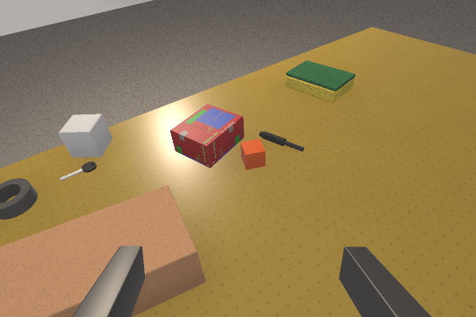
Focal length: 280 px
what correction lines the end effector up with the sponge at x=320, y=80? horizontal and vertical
Right 16.1 cm; up 6.7 cm
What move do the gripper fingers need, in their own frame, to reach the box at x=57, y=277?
Left 14.0 cm; down 7.9 cm; forward 9.3 cm
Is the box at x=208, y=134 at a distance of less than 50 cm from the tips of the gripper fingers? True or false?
True
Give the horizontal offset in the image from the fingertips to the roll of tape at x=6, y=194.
Left 29.0 cm
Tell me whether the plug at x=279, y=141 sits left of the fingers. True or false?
False
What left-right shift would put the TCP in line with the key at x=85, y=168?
Left 20.2 cm
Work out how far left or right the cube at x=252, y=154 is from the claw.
Right 3.2 cm
